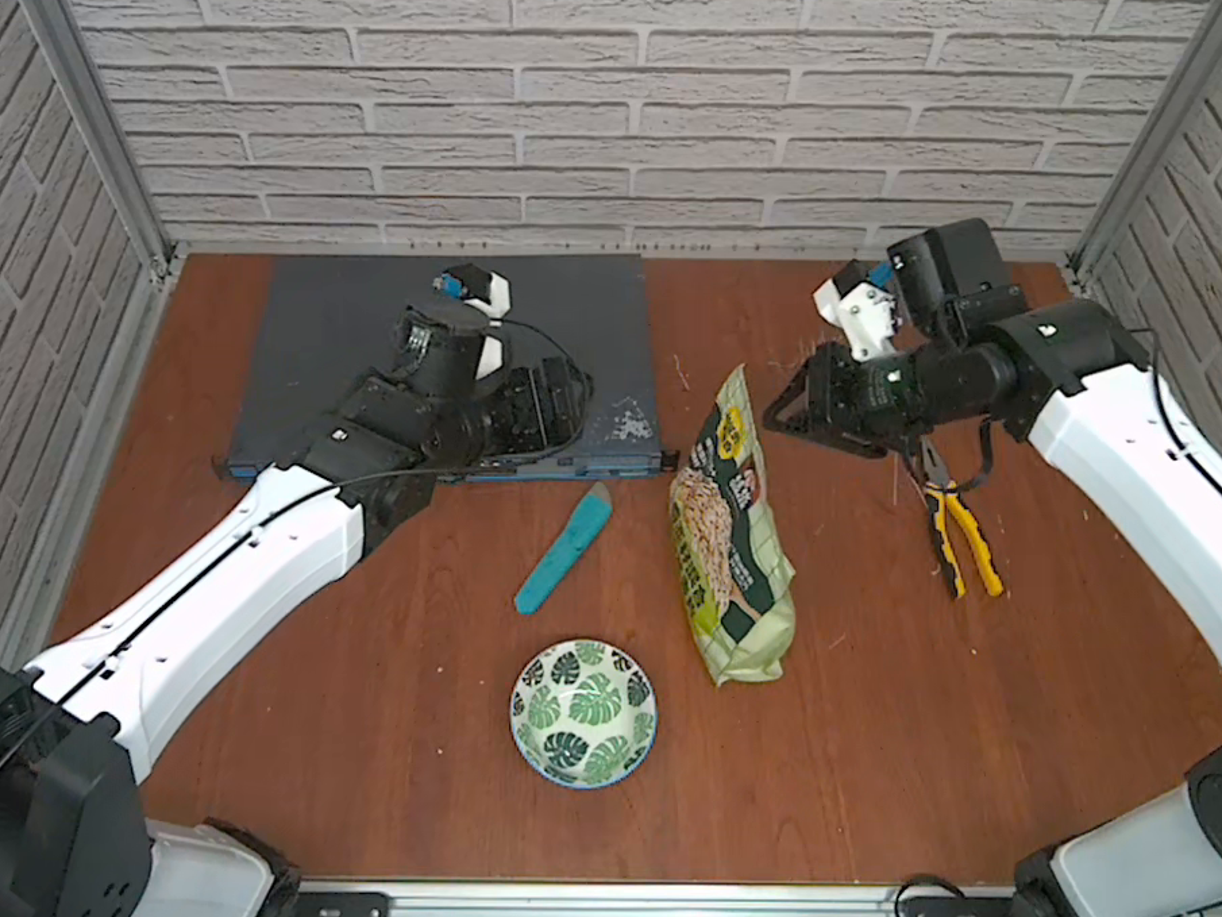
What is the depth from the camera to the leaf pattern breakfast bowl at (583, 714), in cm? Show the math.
Edges: (508, 714), (658, 714)
Real span ~ 12.8 cm
Apparent span = 658 - 508 = 150 px
Focal length ~ 980 px
Depth = focal length * real span / apparent span = 980 * 12.8 / 150 = 83.6 cm
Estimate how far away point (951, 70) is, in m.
1.067
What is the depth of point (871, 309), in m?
0.746
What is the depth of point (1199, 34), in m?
1.017
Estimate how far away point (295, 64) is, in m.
1.061
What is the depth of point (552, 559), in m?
0.957
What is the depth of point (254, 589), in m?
0.504
